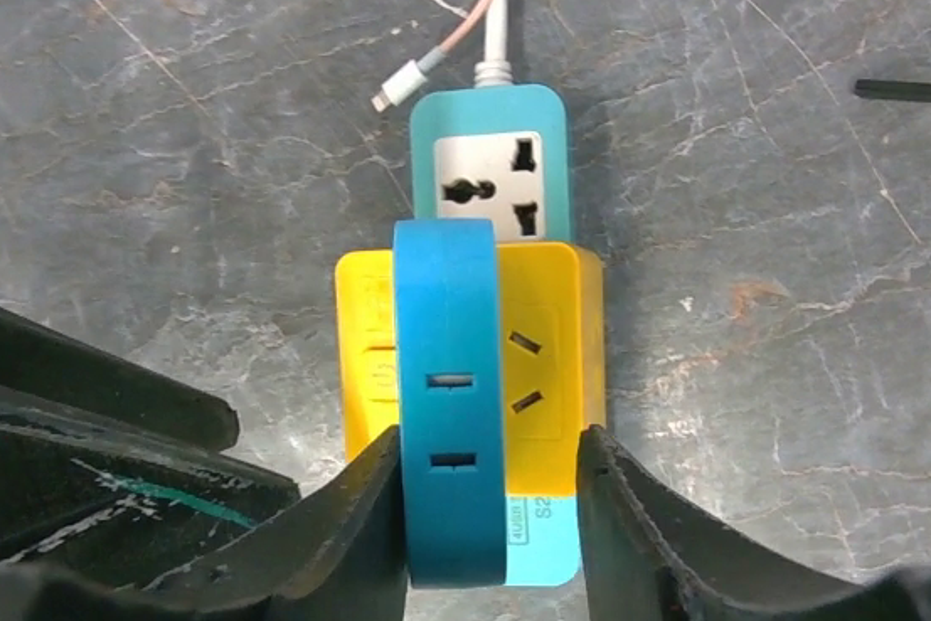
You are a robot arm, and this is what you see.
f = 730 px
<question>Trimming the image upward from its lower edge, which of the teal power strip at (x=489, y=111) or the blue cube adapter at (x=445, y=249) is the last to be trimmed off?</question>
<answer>the teal power strip</answer>
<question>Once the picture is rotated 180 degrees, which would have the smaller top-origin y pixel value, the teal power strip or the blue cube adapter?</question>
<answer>the blue cube adapter</answer>
